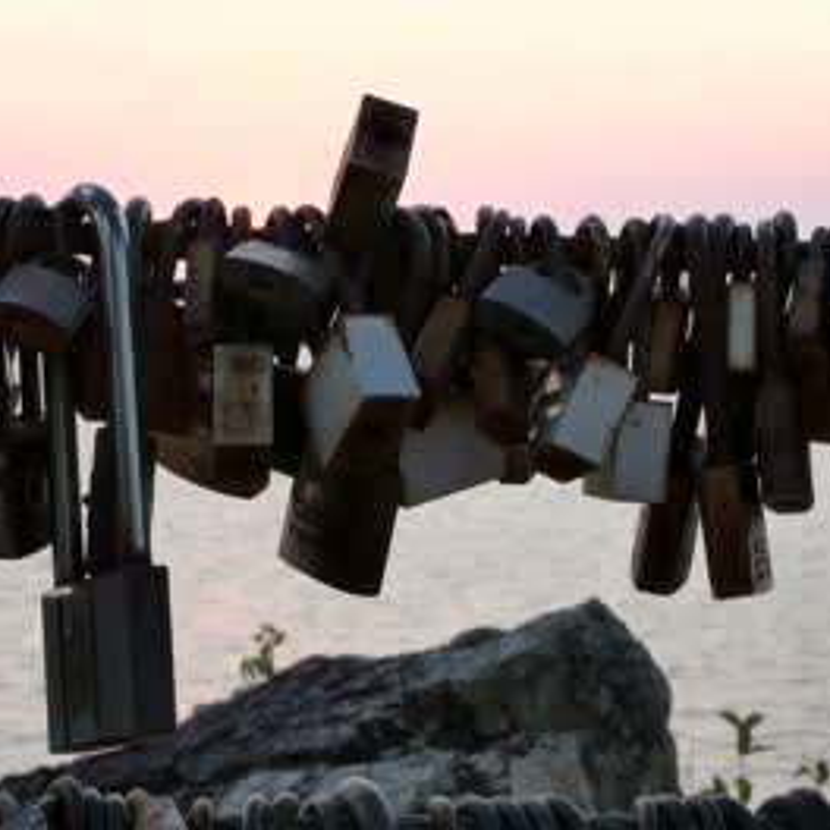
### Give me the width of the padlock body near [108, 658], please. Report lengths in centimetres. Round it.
Maybe 4 centimetres.

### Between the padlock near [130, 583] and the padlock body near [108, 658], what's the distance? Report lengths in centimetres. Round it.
I get 2 centimetres.

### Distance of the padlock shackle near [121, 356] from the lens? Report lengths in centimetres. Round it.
Around 108 centimetres.

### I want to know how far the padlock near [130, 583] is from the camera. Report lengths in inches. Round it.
Its depth is about 42 inches.

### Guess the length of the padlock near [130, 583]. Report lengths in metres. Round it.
0.13 metres end to end.

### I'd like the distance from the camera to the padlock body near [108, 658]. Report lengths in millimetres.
Its depth is about 1047 millimetres.

